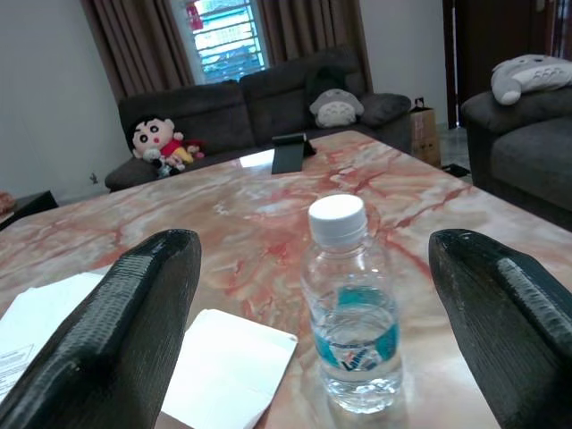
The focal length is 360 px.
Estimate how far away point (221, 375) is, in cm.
25.8
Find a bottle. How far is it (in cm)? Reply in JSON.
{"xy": [346, 276], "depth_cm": 19.1}
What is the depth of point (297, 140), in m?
0.727
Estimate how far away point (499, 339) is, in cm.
7.0
